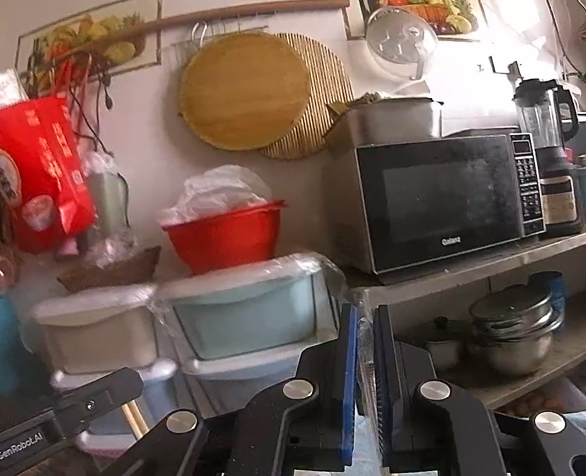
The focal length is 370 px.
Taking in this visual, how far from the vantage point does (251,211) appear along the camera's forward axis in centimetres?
73.7

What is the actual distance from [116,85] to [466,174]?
1.02 metres

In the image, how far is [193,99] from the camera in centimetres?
98.1

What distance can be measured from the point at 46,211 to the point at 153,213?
321 mm

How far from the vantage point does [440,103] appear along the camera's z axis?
736mm

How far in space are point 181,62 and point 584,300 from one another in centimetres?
164.4

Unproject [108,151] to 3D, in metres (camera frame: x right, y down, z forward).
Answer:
(-0.558, -0.244, 0.991)

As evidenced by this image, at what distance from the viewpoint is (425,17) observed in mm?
1076

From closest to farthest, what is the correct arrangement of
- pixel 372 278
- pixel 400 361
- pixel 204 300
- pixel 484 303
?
pixel 400 361, pixel 204 300, pixel 372 278, pixel 484 303

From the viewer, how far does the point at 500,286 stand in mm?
1109

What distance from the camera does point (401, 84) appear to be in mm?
1068

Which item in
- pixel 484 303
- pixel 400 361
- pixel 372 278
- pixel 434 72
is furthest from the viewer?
pixel 434 72

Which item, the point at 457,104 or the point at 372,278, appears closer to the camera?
the point at 372,278

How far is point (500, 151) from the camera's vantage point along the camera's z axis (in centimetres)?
74.5

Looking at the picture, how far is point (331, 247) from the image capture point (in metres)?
1.04

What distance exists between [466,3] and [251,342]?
4.449 feet

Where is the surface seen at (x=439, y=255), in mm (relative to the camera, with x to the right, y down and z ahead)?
(303, 37, 733)

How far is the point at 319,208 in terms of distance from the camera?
105.3 centimetres

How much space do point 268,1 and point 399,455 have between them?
1.25 meters

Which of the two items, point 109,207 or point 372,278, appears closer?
point 372,278

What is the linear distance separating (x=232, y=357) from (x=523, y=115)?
0.96 metres

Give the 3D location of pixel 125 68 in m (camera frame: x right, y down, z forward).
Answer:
(-0.540, -0.506, 0.985)
